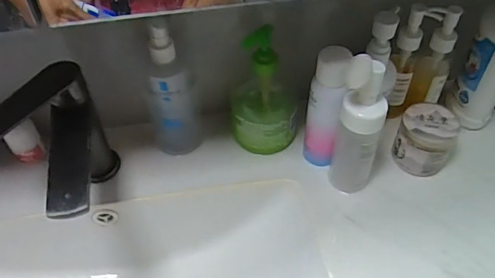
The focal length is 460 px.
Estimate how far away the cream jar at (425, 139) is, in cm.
56.1
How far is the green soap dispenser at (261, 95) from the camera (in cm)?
55.6
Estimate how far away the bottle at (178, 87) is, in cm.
54.6
